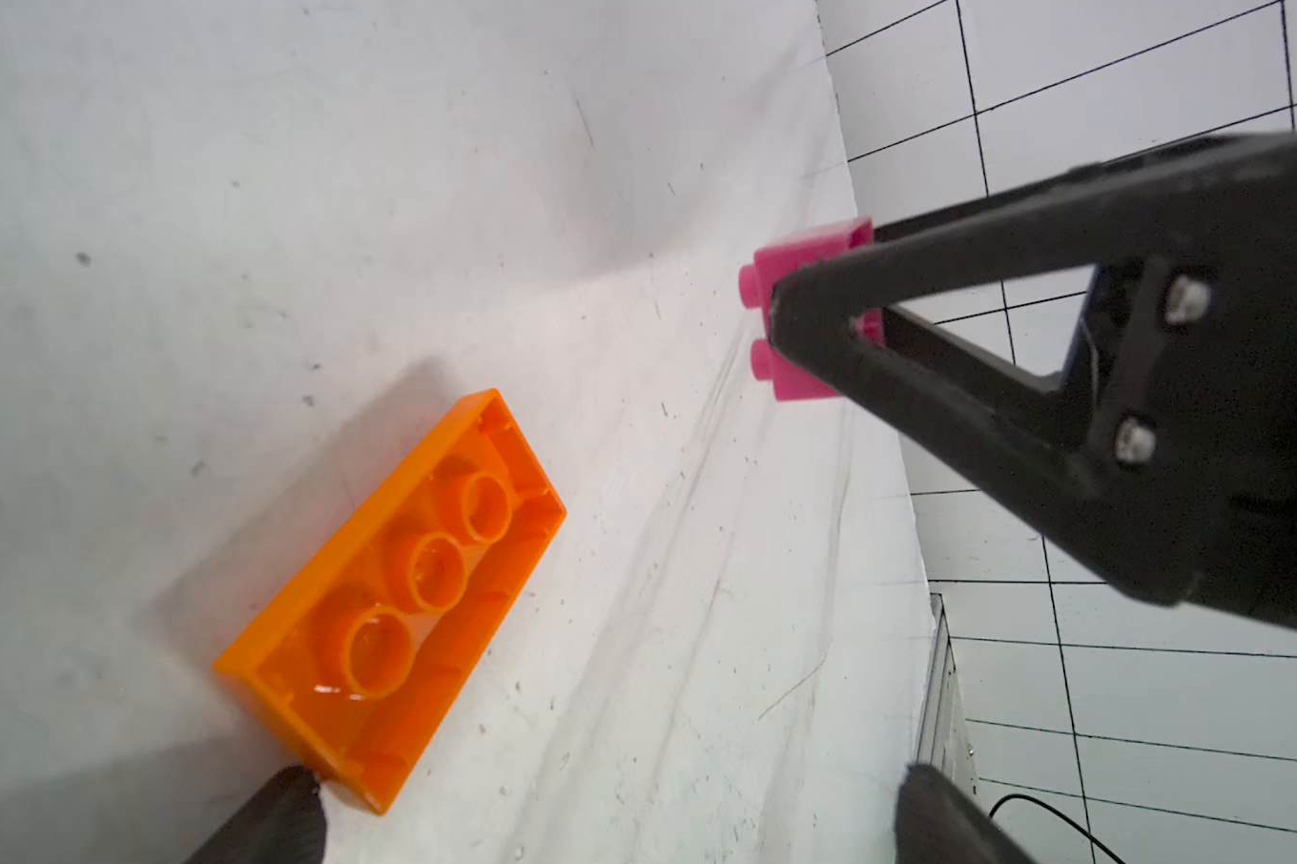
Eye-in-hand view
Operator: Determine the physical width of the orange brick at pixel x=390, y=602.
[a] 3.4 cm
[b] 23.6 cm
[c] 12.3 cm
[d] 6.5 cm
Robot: [a]
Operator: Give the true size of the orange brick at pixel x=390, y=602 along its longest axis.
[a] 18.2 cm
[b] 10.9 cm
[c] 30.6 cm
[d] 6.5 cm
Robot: [d]
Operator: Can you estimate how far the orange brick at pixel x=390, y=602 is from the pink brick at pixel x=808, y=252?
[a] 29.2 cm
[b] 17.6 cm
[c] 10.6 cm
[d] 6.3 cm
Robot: [c]
